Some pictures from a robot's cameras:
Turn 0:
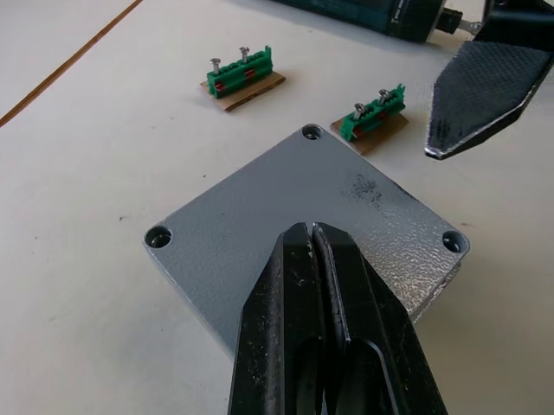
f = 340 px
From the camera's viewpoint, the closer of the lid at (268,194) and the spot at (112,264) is the lid at (268,194).
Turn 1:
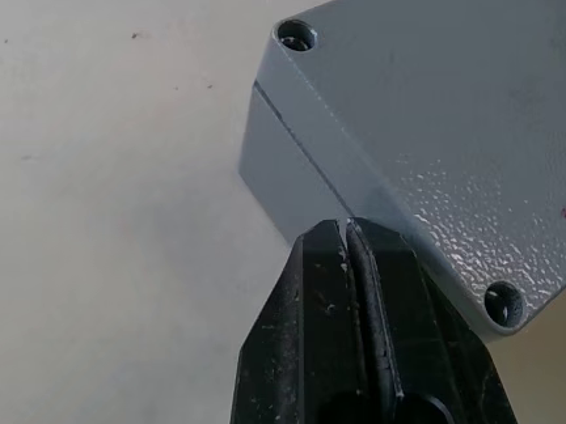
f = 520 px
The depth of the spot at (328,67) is 95 mm.
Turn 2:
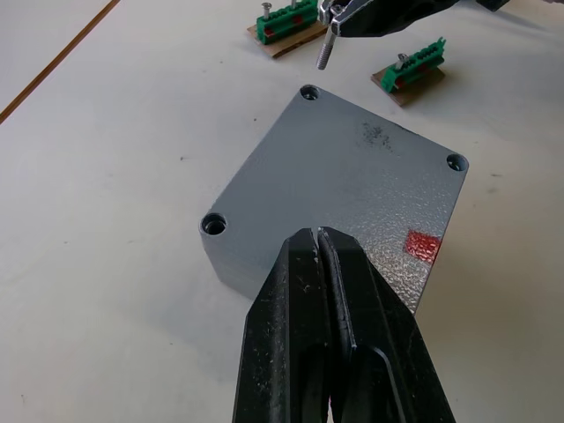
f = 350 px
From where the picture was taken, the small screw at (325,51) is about 153 mm away.
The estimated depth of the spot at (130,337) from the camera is 143 mm.
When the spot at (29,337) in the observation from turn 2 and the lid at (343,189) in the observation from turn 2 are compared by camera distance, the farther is the spot at (29,337) in the observation from turn 2.
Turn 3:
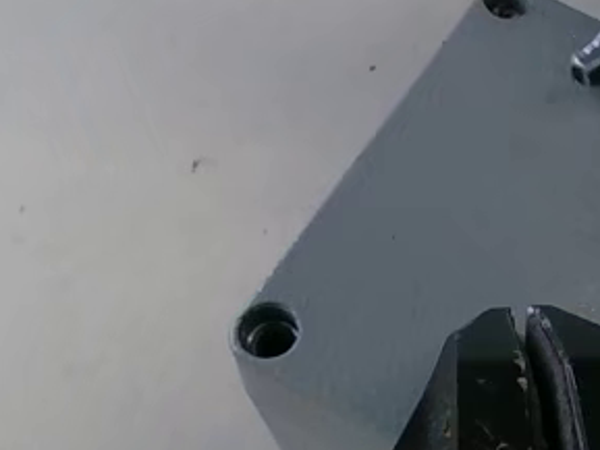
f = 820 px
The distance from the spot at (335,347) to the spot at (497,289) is 22 mm.
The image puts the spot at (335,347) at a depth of 106 mm.
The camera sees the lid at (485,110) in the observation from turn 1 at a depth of 100 mm.
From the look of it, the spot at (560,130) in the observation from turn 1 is 103 mm from the camera.
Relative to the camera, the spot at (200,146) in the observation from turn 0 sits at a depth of 196 mm.
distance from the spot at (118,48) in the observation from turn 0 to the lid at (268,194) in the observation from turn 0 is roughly 200 mm
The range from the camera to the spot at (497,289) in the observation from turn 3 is 103 mm.
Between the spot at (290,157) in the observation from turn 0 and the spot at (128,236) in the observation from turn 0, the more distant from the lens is the spot at (128,236) in the observation from turn 0.
